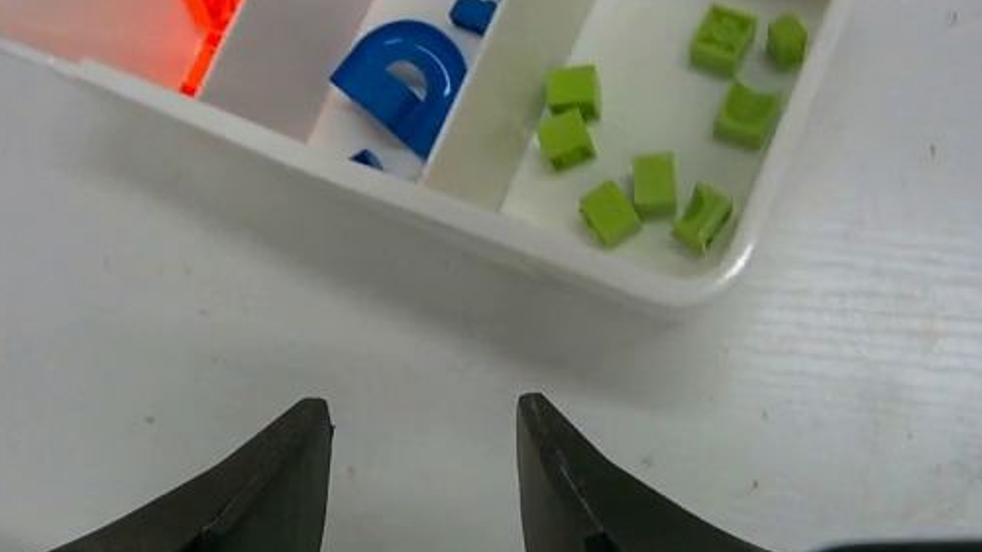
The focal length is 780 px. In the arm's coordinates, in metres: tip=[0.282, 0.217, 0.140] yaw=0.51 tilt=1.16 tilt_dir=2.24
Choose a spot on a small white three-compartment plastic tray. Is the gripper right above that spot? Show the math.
Small white three-compartment plastic tray: pixel (468, 219)
Going straight down, the gripper lands at: (558, 454)
Gap right in the picture ≈ 0.003 m
Gap up in the picture ≈ 0.048 m
Picture right, in the arm's axes = (cos(yaw), sin(yaw)) = (cos(0.51), sin(0.51)) = (0.873, 0.488)
Picture up, in the arm's axes = (-sin(yaw), cos(yaw)) = (-0.488, 0.873)
Move = gap right · picture right + gap up · picture up = 0.003 · (0.873, 0.488) + 0.048 · (-0.488, 0.873) = (-0.021, 0.043) m
Target = tip + move = (0.282, 0.217) + (-0.021, 0.043) = (0.261, 0.260) m
Length of the move = √((-0.021)² + 0.043²) = 0.048 m
Lined up (within 0.02 m)? 0.048 ≥ 0.02, so no
